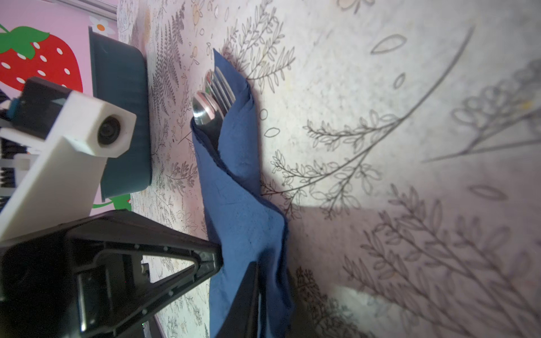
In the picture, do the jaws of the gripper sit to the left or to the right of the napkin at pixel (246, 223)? right
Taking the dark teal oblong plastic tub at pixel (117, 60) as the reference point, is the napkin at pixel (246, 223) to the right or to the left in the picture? right
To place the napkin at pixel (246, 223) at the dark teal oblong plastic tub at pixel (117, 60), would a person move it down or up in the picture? up
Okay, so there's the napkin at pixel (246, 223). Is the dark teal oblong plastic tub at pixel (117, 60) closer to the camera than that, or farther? farther
